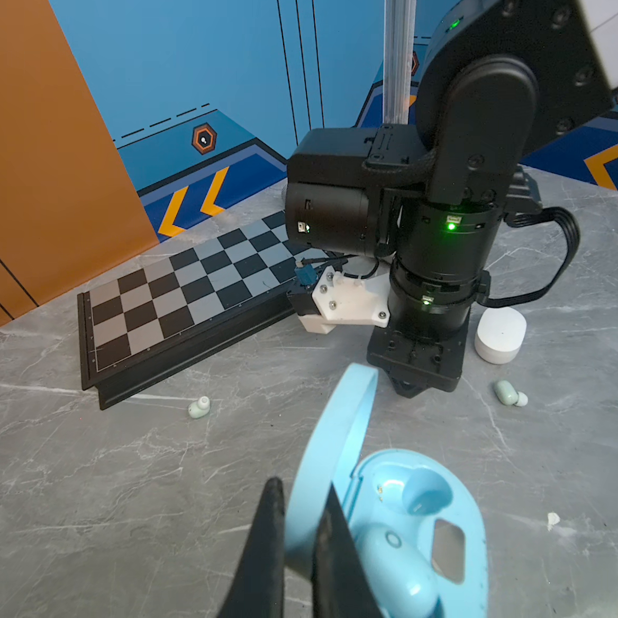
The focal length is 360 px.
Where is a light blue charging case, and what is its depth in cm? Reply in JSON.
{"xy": [419, 532], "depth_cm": 9.8}
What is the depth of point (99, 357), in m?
0.39
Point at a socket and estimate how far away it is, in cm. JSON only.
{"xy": [424, 491], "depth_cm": 11.0}
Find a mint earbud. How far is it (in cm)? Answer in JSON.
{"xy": [510, 393], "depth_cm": 31.9}
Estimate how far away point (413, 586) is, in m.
0.08
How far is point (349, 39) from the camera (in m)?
0.68
